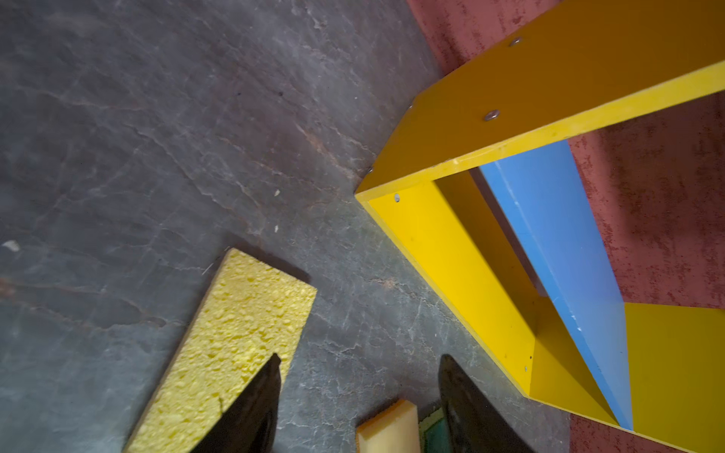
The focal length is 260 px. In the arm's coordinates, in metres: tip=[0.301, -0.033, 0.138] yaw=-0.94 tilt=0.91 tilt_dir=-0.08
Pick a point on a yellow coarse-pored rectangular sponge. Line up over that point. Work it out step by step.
Yellow coarse-pored rectangular sponge: pixel (250, 318)
Going straight down, the gripper lands at: (252, 325)
Error right in the image: about -0.002 m
Error up in the image: about 0.005 m
Image right, in the arm's axes = (cos(yaw), sin(yaw)) = (cos(-0.94), sin(-0.94)) = (0.590, -0.808)
Image up, in the arm's axes = (-sin(yaw), cos(yaw)) = (0.808, 0.590)
Move = error right * image right + error up * image up = -0.002 * (0.590, -0.808) + 0.005 * (0.808, 0.590) = (0.003, 0.005) m
New position = tip + move = (0.301, -0.033) + (0.003, 0.005) = (0.304, -0.028) m
Length of the move = sqrt(0.003^2 + 0.005^2) = 0.006 m
Lined up to begin with (within 0.02 m)? 0.006 < 0.02, so yes
